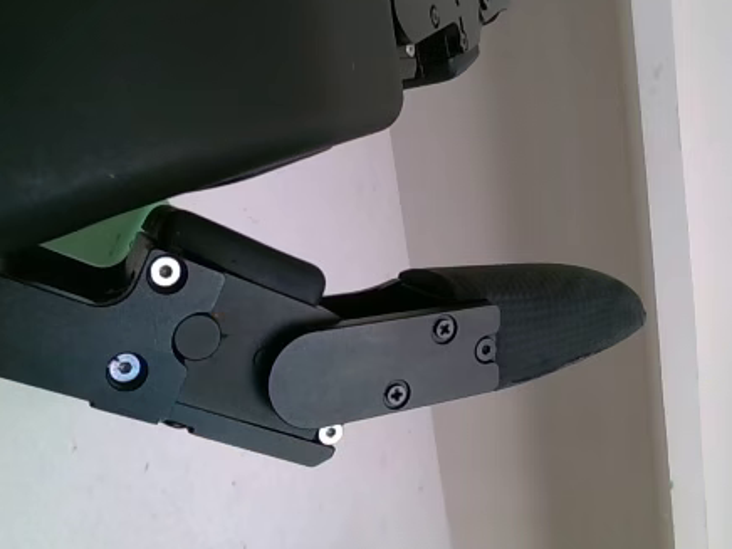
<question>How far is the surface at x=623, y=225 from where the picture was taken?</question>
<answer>46 centimeters</answer>
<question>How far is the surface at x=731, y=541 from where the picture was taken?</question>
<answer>49 centimeters</answer>
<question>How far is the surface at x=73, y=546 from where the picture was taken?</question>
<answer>21 centimeters</answer>
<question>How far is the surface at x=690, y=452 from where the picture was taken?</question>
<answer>46 centimeters</answer>
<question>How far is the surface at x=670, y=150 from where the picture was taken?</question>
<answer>43 centimeters</answer>
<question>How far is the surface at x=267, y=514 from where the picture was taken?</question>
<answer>33 centimeters</answer>
